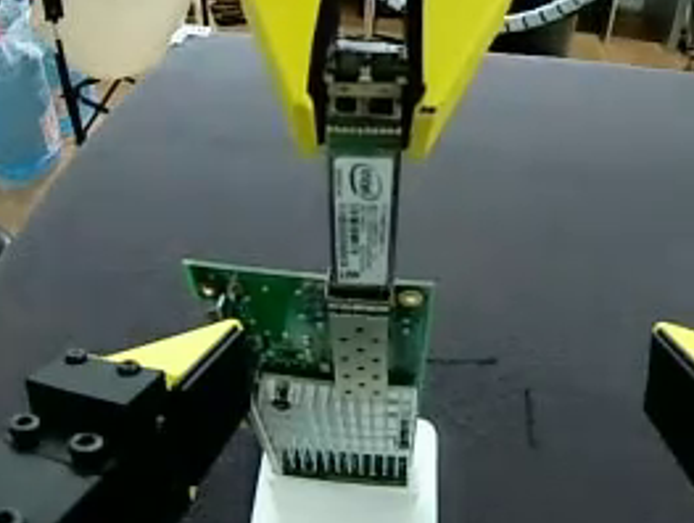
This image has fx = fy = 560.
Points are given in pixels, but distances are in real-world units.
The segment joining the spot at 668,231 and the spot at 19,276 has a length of 45.3 cm.
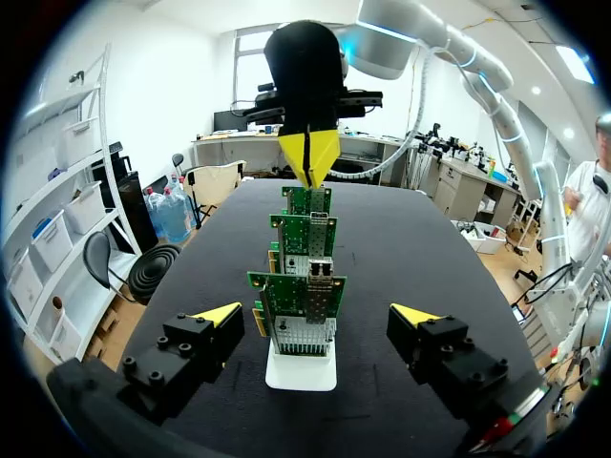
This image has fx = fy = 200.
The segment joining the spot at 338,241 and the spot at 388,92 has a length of 295.2 cm.
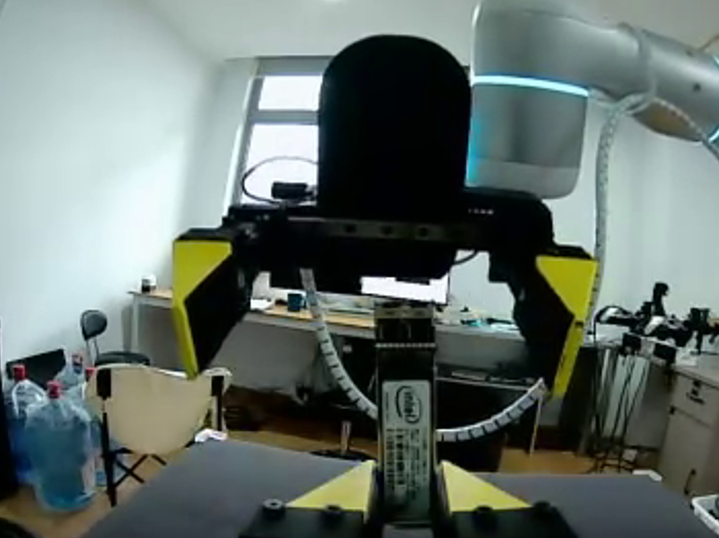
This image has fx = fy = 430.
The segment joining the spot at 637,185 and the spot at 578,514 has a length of 295.8 cm.
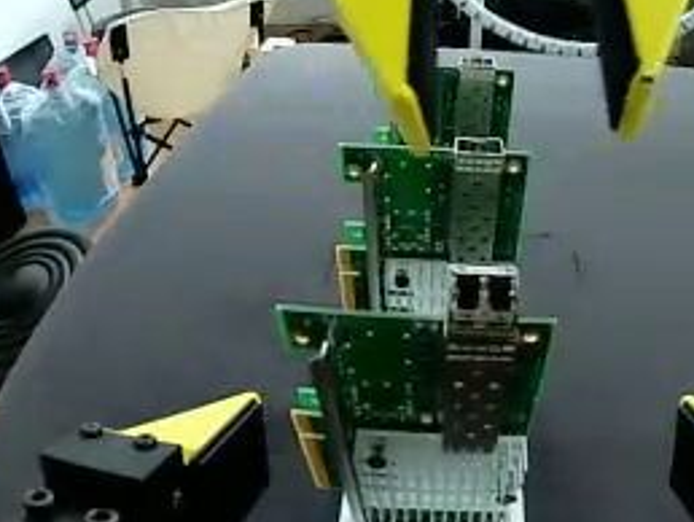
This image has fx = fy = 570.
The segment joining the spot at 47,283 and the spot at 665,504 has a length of 77.8 cm.
